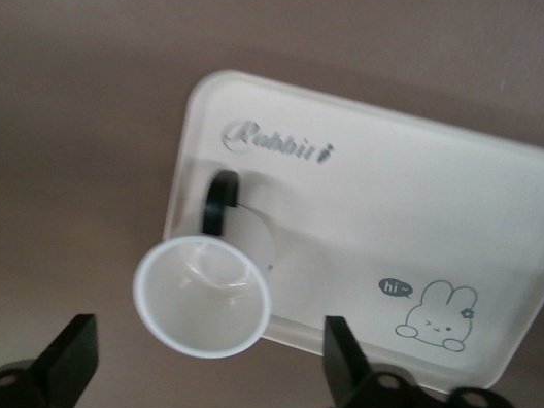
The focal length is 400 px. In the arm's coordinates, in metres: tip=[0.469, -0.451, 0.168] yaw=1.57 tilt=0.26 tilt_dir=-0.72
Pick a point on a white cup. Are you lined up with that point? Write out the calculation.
White cup: at (202, 297)
Where the gripper would land: (259, 202)
Error right in the picture ≈ -0.046 m
Error up in the picture ≈ -0.078 m
Picture right, in the arm's axes = (cos(yaw), sin(yaw)) = (cos(1.57), sin(1.57)) = (0.001, 1.000)
Picture up, in the arm's axes = (-sin(yaw), cos(yaw)) = (-1.000, 0.001)
Move = error right × picture right + error up × picture up = -0.046 × (0.001, 1.000) + (-0.078) × (-1.000, 0.001) = (0.078, -0.046) m
New position = tip + move = (0.469, -0.451) + (0.078, -0.046) = (0.547, -0.497) m
Distance to move = √(0.078² + (-0.046)²) = 0.091 m
Lined up (within 0.02 m)? 0.091 ≥ 0.02, so no
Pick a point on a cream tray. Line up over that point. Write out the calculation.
Cream tray: at (387, 194)
Where the gripper would land: (259, 202)
Error right in the picture ≈ 0.102 m
Error up in the picture ≈ 0.011 m
Picture right, in the arm's axes = (cos(yaw), sin(yaw)) = (cos(1.57), sin(1.57)) = (0.001, 1.000)
Picture up, in the arm's axes = (-sin(yaw), cos(yaw)) = (-1.000, 0.001)
Move = error right × picture right + error up × picture up = 0.102 × (0.001, 1.000) + 0.011 × (-1.000, 0.001) = (-0.011, 0.102) m
New position = tip + move = (0.469, -0.451) + (-0.011, 0.102) = (0.458, -0.349) m
Distance to move = √((-0.011)² + 0.102²) = 0.103 m
Lined up already (within 0.02 m)? 0.103 ≥ 0.02, so no
